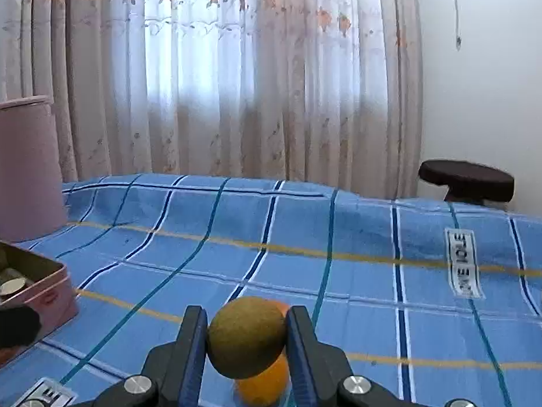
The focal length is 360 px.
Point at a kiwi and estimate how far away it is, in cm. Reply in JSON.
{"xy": [246, 334], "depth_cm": 10.5}
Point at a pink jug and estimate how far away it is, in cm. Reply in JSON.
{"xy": [17, 139], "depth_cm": 43.7}
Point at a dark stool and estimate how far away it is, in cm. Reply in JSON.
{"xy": [469, 182], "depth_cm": 166.6}
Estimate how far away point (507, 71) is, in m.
1.689
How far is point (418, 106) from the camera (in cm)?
213.7
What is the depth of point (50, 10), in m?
0.844
